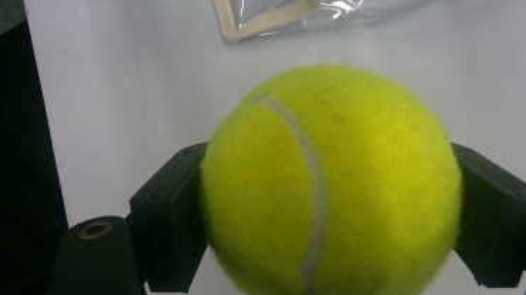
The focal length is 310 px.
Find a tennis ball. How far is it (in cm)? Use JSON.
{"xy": [331, 171], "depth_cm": 6.5}
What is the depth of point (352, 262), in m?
0.064
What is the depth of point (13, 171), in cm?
31.5
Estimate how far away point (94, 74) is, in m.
0.222
